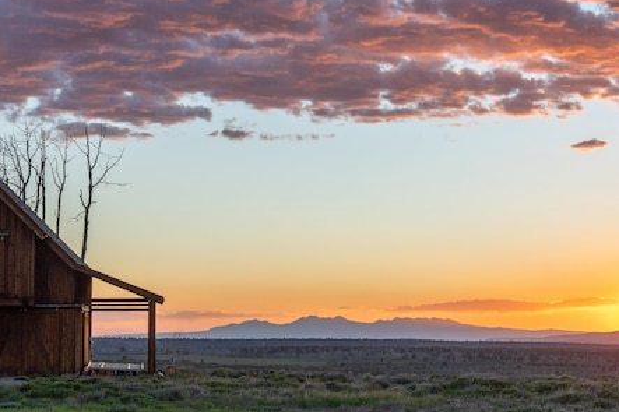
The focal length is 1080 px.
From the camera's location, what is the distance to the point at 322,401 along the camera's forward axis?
30.5m

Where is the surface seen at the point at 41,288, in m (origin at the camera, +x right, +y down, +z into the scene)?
(-10.46, 3.21, 41.80)

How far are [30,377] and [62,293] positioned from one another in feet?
12.5

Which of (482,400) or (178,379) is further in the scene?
(178,379)

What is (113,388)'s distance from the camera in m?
33.7

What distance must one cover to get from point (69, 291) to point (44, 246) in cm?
201

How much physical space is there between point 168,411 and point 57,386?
748 cm

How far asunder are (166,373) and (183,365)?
106 feet

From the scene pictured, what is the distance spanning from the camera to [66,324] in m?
41.9

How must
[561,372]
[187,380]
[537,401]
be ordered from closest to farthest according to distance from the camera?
[537,401] → [187,380] → [561,372]

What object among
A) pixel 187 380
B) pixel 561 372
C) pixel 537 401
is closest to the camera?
pixel 537 401

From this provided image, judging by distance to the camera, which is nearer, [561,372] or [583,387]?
[583,387]

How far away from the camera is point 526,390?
115ft

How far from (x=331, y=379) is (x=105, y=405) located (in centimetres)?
1747

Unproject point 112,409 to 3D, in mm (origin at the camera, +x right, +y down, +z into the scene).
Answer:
(-4955, 5132, 27036)

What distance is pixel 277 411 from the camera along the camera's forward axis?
28168mm

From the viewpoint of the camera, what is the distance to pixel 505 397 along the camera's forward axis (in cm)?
3289

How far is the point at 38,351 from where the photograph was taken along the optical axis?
41655 millimetres

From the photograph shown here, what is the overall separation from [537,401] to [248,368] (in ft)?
160

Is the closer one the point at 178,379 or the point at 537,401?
the point at 537,401

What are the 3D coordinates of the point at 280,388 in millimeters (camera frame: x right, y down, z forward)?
(-956, 5948, 35077)

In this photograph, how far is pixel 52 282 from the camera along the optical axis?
4194cm

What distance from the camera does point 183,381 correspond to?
37857 millimetres
